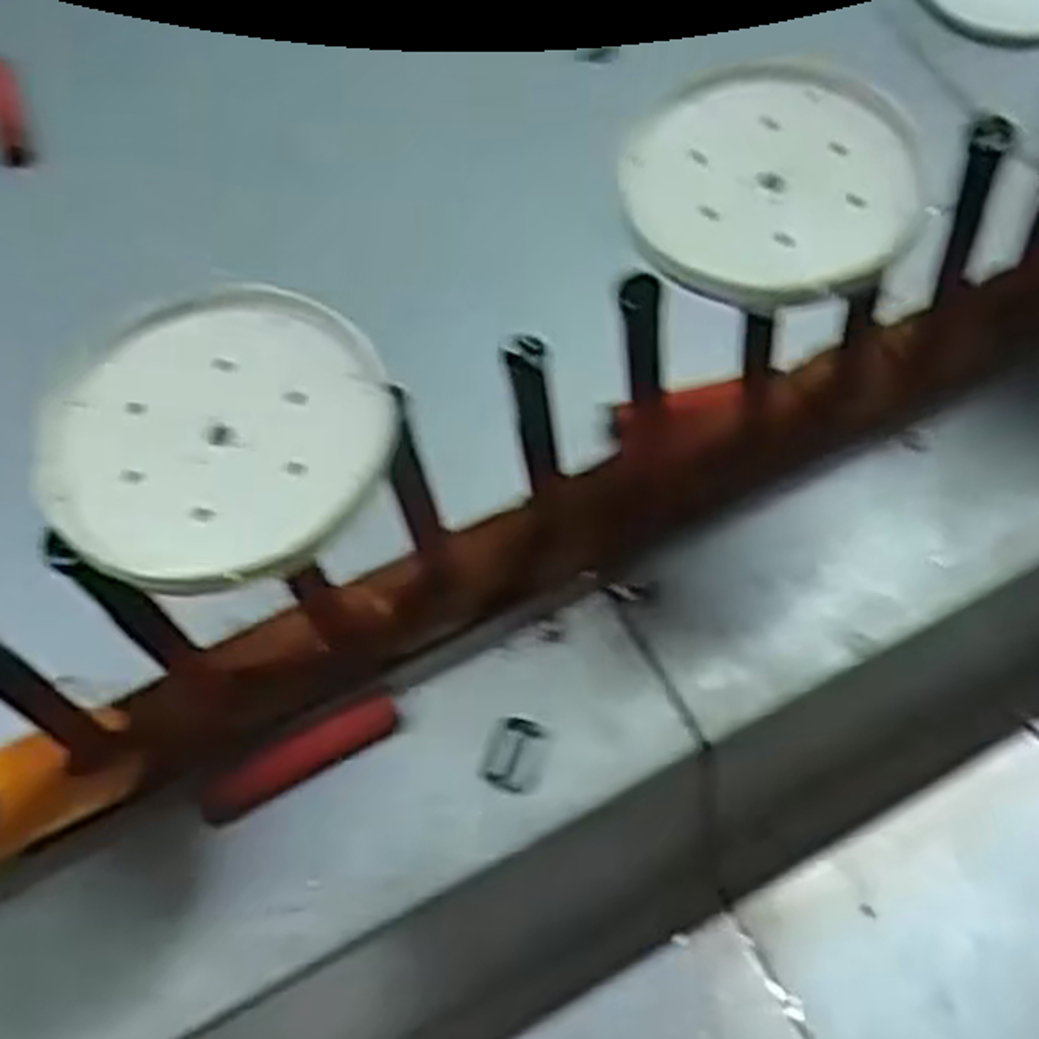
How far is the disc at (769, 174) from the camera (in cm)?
46.3
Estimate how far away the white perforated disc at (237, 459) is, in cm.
41.2
